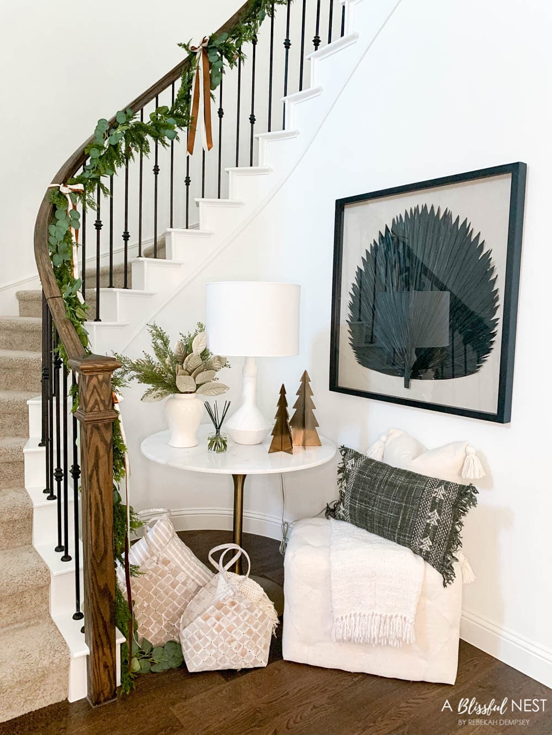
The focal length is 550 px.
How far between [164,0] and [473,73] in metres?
2.89

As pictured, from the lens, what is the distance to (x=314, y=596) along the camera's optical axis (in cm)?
198

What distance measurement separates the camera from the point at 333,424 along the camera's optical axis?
281 cm

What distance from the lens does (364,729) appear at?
1719 mm

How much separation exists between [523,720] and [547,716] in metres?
0.09

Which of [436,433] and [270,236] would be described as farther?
[270,236]

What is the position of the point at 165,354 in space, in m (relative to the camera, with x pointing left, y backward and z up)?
(0.50, -2.48, 0.06)

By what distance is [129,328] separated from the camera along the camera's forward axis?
113 inches

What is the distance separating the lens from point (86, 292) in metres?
3.22

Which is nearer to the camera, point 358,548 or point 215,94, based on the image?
point 358,548

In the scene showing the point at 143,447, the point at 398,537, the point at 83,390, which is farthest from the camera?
the point at 143,447

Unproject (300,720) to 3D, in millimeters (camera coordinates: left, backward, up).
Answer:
(-77, -1753, -1129)

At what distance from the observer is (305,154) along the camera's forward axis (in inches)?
112

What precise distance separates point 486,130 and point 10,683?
2.50 metres

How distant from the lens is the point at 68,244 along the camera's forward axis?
2082 millimetres

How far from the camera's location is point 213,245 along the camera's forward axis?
3.01m

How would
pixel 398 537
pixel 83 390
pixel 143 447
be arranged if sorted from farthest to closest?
1. pixel 143 447
2. pixel 398 537
3. pixel 83 390

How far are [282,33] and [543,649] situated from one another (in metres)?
4.26

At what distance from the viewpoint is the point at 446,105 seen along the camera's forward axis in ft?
7.21

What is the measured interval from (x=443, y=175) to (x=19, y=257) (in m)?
2.85

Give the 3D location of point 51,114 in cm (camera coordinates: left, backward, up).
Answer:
(153, -374, 172)

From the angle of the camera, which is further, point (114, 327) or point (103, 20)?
point (103, 20)

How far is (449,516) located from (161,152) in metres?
3.38
